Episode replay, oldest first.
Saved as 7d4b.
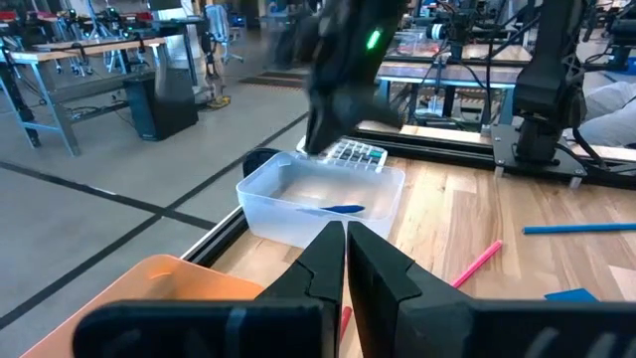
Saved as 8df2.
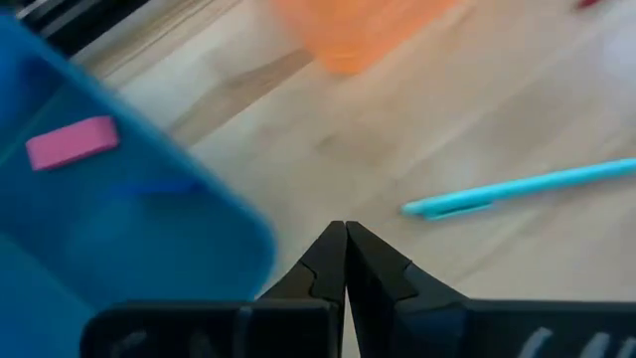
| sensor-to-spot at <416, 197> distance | 0.18 m |
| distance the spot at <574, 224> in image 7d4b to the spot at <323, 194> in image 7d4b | 0.33 m |
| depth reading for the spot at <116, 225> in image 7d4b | 1.87 m |
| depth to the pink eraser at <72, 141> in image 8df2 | 0.18 m |
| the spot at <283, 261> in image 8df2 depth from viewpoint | 0.18 m |
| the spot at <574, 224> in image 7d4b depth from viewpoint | 0.40 m |
